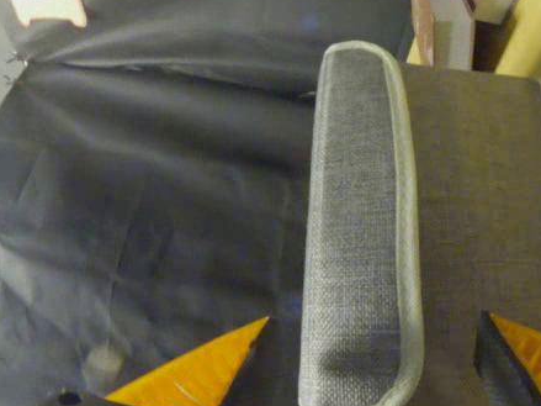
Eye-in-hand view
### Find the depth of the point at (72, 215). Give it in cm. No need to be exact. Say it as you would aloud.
ninety-seven centimetres

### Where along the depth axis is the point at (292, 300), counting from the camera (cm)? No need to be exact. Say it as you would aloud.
eighty-six centimetres

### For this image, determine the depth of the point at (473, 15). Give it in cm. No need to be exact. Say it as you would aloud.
thirty-one centimetres

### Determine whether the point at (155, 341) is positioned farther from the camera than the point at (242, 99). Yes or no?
no

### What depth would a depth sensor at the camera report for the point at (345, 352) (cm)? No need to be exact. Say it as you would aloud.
fifteen centimetres

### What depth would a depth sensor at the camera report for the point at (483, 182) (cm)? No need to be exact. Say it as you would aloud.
twenty centimetres

